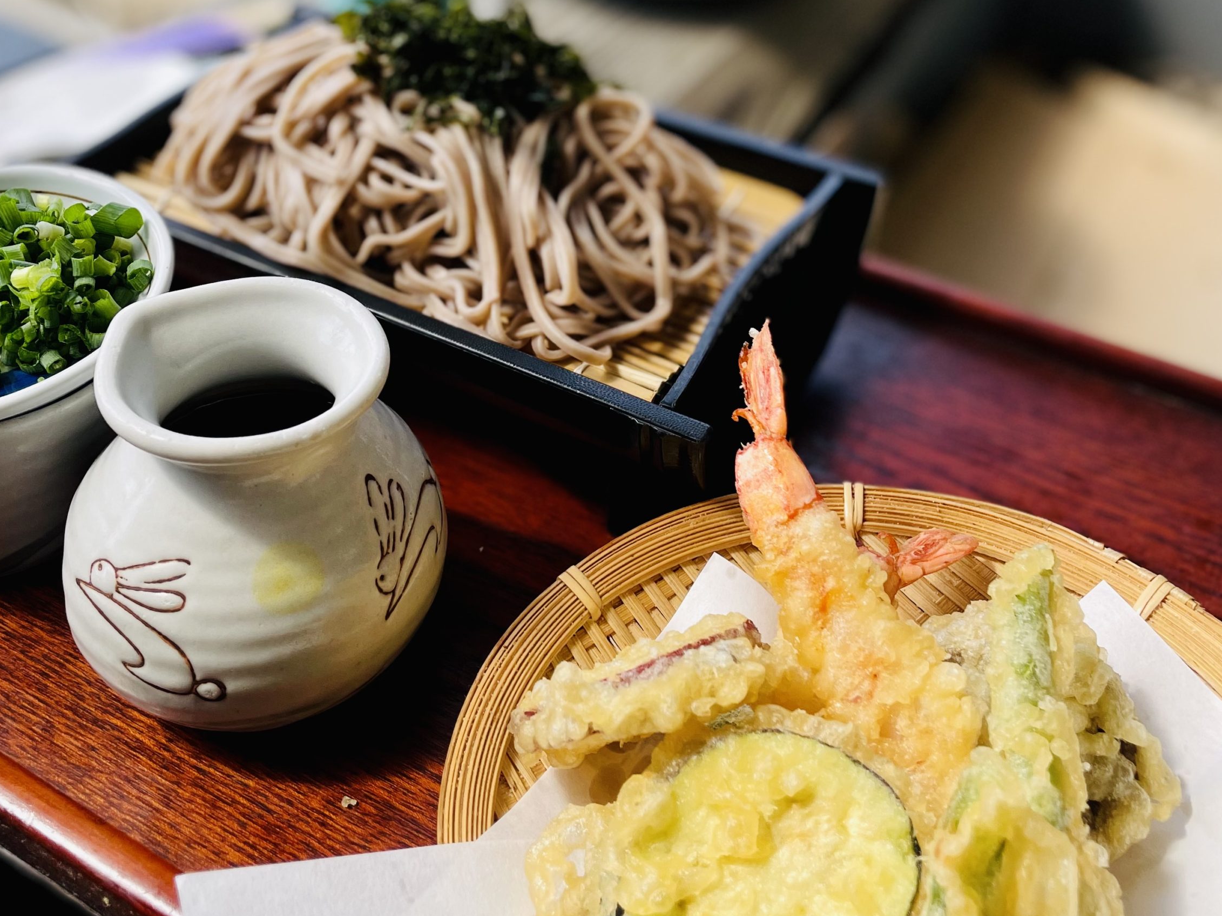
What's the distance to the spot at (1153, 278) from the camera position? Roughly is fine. 0.98 metres
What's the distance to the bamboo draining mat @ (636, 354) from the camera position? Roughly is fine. 0.52 metres
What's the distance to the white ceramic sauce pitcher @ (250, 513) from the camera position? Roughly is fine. 0.41 metres
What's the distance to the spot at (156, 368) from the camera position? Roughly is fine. 0.42 metres
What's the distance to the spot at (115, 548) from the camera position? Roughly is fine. 0.41 metres
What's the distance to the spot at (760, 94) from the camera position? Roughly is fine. 0.80 metres
